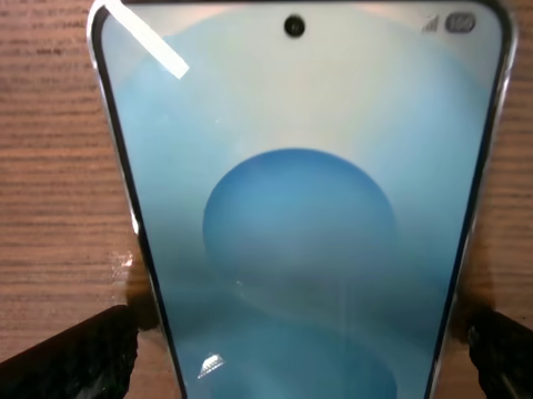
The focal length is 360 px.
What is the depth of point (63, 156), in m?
0.08
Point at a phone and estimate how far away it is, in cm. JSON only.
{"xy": [303, 111], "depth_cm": 6.5}
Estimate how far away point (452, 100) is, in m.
0.06
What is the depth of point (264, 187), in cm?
7.2
